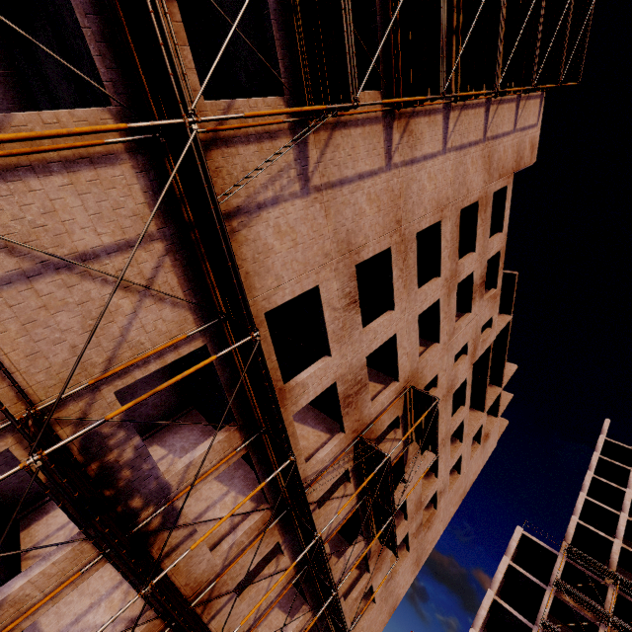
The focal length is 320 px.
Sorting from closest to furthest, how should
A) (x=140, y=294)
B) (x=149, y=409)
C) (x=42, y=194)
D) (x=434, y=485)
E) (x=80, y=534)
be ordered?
(x=42, y=194)
(x=140, y=294)
(x=80, y=534)
(x=149, y=409)
(x=434, y=485)

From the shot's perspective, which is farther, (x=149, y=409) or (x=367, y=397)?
(x=149, y=409)

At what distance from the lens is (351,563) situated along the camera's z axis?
16.7m

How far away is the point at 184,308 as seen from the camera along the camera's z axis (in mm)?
7395

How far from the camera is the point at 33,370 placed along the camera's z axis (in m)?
5.77

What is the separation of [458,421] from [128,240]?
24138mm

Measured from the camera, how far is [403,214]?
490 inches

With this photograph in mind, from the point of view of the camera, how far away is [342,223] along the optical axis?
10.3 metres

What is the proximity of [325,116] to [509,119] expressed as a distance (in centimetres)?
1416

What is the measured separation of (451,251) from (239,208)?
1211 centimetres

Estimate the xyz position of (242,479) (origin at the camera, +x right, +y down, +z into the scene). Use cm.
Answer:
(-297, 661, 1277)

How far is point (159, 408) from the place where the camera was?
52.1ft

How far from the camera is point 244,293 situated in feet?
20.9

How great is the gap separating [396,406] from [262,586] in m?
9.24

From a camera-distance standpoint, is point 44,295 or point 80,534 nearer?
point 44,295

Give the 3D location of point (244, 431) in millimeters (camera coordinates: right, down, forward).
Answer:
(-2159, 3470, 9531)

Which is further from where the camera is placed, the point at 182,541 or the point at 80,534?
the point at 182,541

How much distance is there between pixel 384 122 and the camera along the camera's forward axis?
10492 mm

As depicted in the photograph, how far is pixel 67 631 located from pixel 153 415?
7.81 meters

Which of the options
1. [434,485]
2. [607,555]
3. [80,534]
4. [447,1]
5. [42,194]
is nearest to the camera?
[42,194]

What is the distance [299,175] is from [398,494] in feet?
60.8

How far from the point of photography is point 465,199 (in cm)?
1576

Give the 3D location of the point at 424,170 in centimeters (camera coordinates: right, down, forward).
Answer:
(434, -585, 1270)
